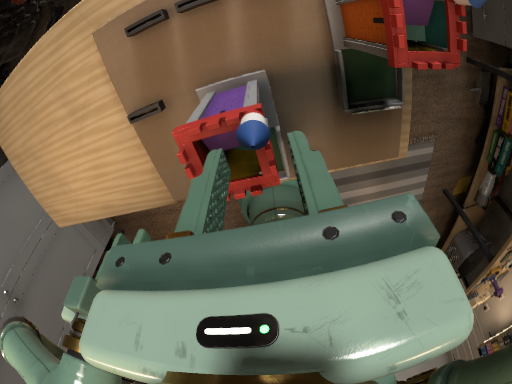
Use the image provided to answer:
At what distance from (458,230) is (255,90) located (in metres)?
2.22

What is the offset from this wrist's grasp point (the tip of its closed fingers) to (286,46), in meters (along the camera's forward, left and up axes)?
(0.134, -0.043, 0.185)

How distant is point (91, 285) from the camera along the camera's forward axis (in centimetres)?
16.3

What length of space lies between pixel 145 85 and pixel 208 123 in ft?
0.72

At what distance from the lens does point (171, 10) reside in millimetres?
243

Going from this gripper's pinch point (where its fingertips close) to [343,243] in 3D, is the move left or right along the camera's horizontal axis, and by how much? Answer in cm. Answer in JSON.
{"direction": "right", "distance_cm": 2.1}

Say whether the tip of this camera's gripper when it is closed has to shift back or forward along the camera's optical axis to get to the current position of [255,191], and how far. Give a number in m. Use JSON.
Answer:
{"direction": "forward", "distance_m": 0.085}

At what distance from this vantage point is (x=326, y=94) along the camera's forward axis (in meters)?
0.33

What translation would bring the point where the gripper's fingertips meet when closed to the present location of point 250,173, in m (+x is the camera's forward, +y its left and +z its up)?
(0.098, 0.007, -0.006)

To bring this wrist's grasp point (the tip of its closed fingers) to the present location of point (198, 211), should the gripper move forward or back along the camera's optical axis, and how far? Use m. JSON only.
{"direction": "back", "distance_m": 0.050}

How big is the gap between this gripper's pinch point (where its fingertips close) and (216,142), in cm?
9.8

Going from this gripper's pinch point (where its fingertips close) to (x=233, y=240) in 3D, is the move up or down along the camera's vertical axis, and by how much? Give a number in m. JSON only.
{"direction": "down", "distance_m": 0.040}

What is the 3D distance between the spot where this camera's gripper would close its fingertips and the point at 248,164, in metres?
0.11

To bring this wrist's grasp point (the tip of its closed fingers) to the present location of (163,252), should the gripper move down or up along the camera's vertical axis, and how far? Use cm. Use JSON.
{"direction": "down", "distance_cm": 4.5}

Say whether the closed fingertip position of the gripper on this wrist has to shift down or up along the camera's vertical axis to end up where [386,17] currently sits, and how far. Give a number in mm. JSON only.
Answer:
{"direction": "up", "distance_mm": 123}

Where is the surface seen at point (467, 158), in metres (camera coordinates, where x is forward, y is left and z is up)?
(1.282, -1.706, 0.270)

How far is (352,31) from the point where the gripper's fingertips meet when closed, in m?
0.23

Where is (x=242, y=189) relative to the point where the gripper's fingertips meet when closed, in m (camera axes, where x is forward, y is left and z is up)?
(0.092, 0.015, -0.023)

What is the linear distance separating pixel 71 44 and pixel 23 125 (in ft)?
0.91

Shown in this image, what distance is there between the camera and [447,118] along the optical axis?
1102mm
